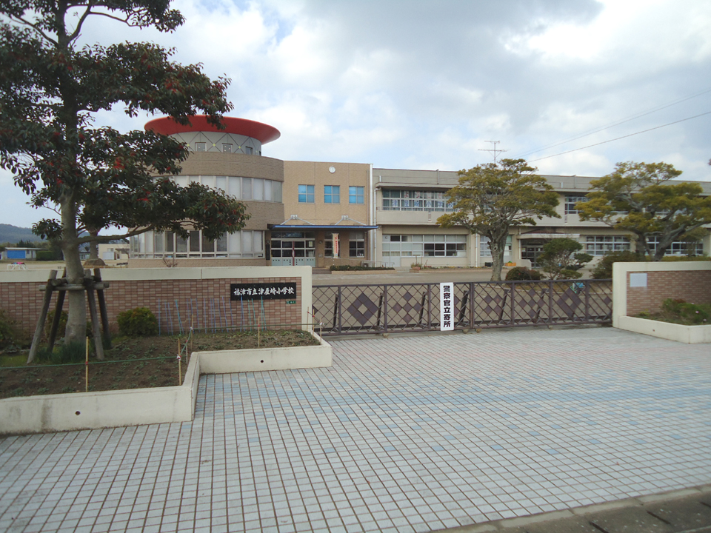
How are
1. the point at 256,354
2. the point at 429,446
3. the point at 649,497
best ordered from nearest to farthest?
1. the point at 649,497
2. the point at 429,446
3. the point at 256,354

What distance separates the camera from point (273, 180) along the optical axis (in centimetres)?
2831

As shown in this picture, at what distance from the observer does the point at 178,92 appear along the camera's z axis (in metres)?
6.32

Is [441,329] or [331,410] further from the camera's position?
[441,329]

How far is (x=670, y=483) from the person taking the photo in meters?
4.11

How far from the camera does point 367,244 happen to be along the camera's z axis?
35594 millimetres

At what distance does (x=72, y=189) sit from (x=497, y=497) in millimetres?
5860

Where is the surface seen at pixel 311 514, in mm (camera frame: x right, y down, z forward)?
(-328, 1846, 3609)

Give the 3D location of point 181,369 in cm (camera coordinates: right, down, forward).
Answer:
(-236, 139, 659)

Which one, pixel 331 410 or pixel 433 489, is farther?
pixel 331 410

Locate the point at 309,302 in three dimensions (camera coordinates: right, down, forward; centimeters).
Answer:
(-94, 73, 979)

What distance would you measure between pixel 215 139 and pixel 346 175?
34.4 feet

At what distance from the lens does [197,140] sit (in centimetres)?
2669

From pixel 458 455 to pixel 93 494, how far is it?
3162 millimetres

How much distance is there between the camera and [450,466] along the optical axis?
4.36 meters

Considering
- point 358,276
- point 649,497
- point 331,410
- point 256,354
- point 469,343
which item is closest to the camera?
point 649,497

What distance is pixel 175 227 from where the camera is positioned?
24.6 ft

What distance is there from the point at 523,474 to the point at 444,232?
34.3 metres

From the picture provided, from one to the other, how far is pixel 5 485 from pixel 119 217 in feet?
15.0

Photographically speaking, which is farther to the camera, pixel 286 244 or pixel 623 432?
pixel 286 244

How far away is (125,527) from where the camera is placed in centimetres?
341

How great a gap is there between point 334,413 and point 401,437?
1.04 m

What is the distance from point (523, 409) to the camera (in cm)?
588
